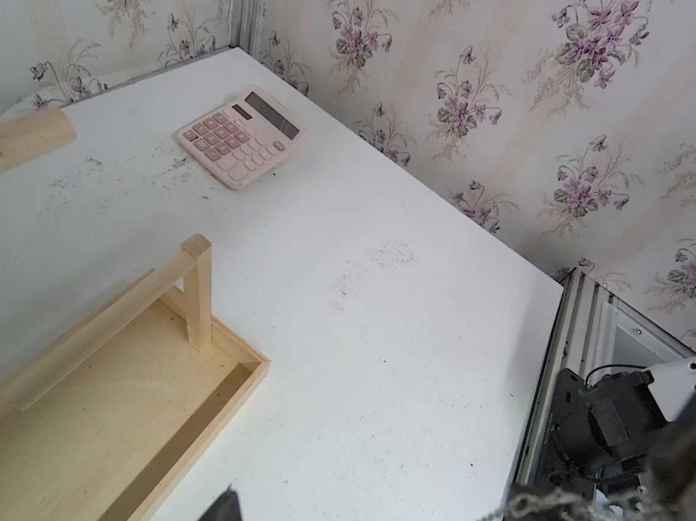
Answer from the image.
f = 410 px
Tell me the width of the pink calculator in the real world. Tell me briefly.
Measured across, the pink calculator comes to 0.148 metres.
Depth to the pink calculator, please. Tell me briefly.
The camera is separated from the pink calculator by 0.582 metres.
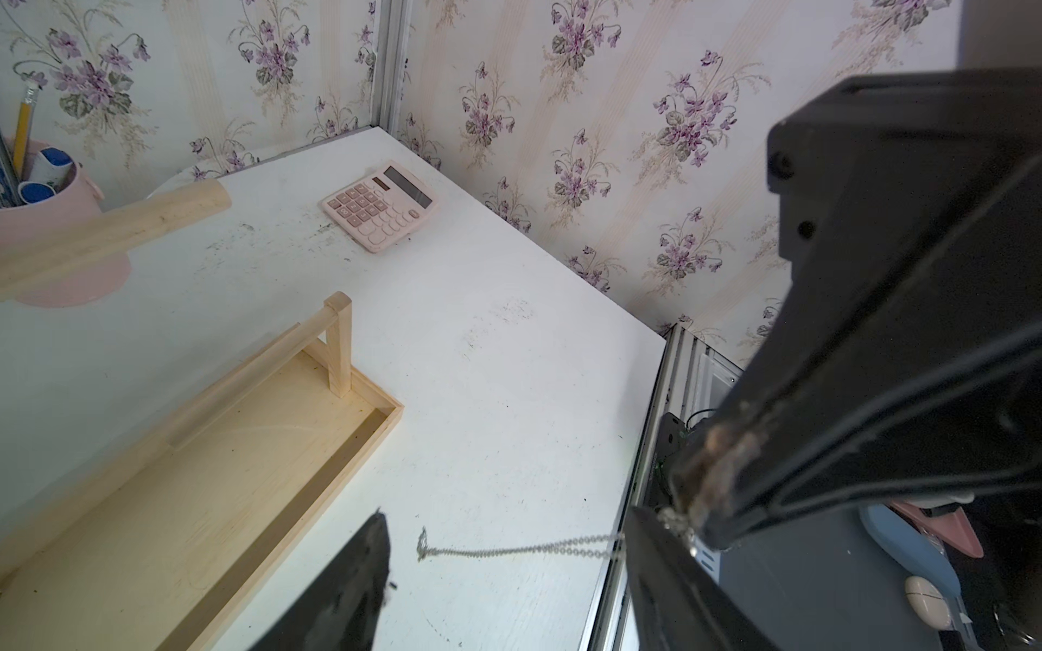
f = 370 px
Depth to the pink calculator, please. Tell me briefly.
The camera is separated from the pink calculator by 0.589 metres.
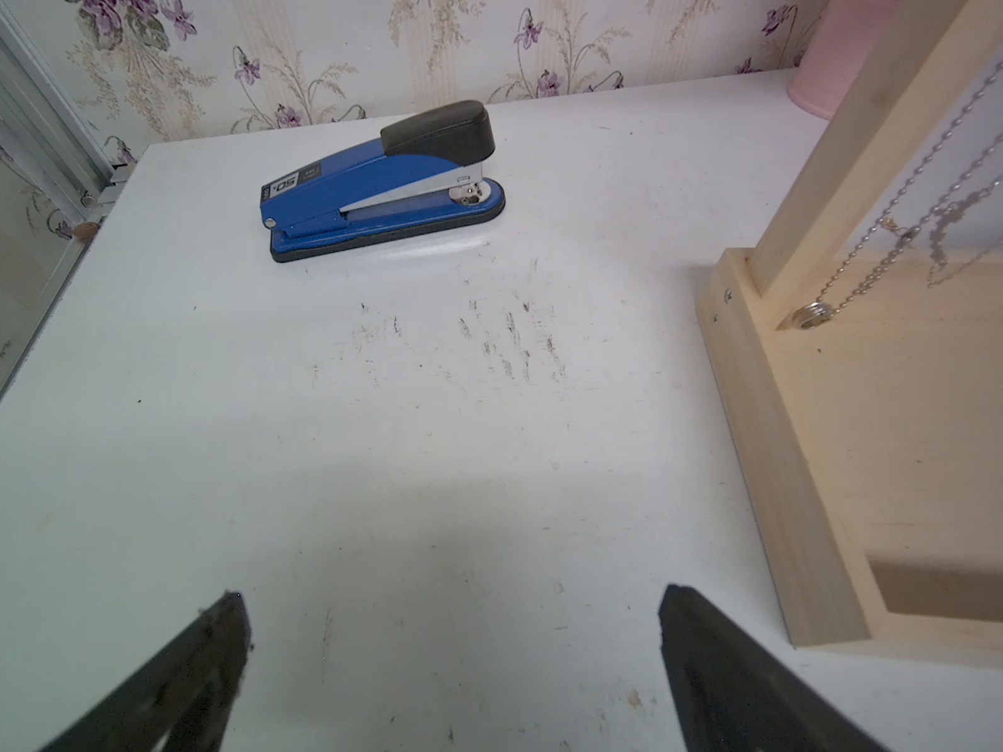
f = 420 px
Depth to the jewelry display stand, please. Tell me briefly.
The camera is separated from the jewelry display stand by 0.184 metres.
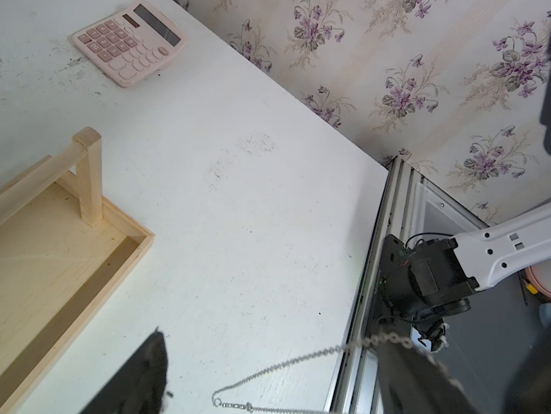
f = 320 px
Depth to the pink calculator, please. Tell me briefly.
The camera is separated from the pink calculator by 0.537 metres.
